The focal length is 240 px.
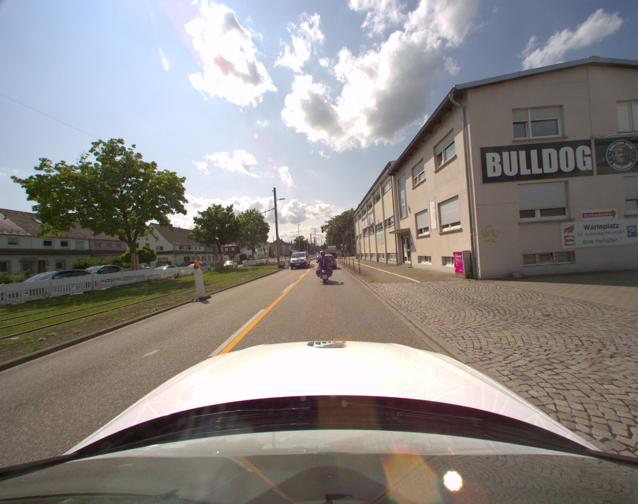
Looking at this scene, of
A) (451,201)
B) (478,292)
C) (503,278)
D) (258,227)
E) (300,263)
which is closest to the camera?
(478,292)

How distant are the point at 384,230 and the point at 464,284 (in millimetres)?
15503

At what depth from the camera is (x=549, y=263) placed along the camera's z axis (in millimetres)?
9390

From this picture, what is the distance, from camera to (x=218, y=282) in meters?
16.6

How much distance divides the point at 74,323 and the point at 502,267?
14.6 metres

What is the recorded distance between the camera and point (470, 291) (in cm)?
728

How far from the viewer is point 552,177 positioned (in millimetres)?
9283

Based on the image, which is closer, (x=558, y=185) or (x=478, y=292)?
(x=478, y=292)

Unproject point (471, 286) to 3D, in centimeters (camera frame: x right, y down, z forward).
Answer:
(501, 121, 806)

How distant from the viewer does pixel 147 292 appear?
44.9ft

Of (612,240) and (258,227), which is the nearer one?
(612,240)

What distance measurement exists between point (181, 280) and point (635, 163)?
28103mm

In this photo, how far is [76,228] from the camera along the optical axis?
15.7 meters

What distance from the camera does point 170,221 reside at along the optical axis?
24.3 metres

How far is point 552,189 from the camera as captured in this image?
9.40 meters

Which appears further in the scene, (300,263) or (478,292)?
(300,263)

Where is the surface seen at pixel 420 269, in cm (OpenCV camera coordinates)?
(609, 115, 1500)

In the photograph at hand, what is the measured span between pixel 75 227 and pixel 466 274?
2286cm

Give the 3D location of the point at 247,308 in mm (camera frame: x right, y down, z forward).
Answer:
(-2207, 1668, 6943)

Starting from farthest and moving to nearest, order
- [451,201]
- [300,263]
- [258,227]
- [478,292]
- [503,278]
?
[258,227]
[300,263]
[451,201]
[503,278]
[478,292]

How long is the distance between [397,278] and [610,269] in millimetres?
7907

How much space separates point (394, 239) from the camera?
20.8m

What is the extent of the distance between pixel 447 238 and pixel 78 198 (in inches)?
866
